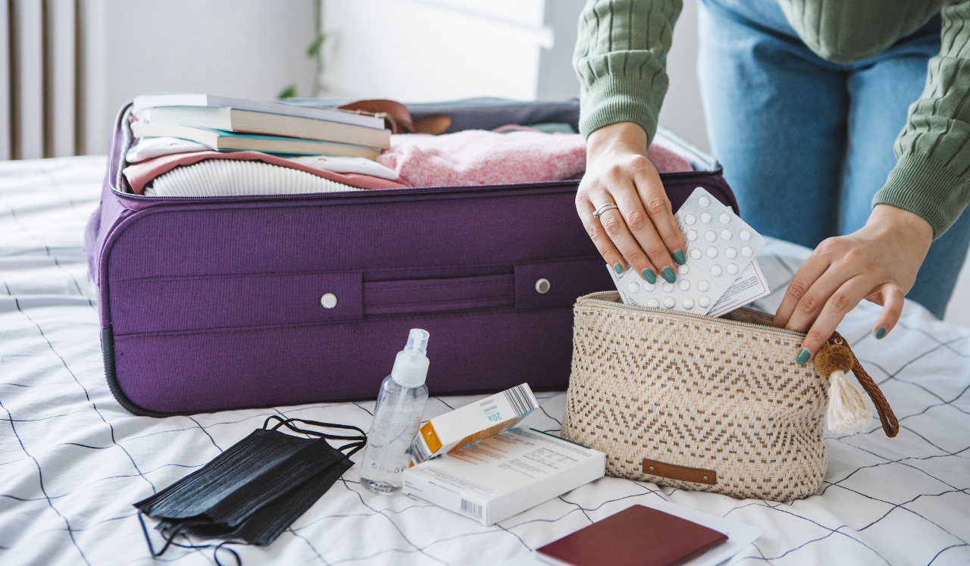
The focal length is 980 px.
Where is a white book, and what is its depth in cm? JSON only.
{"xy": [255, 107], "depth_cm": 97.5}
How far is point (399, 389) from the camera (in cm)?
79.3
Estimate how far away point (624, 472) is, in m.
0.83
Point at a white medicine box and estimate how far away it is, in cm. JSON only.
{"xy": [505, 474], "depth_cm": 78.4}
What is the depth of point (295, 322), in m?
0.91
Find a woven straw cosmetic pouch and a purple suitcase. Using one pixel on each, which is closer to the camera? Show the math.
Woven straw cosmetic pouch: pixel (699, 399), depth ~ 79.9 cm
Purple suitcase: pixel (362, 251), depth ~ 91.3 cm
Compare the depths: 79.9 < 91.3
Answer: woven straw cosmetic pouch
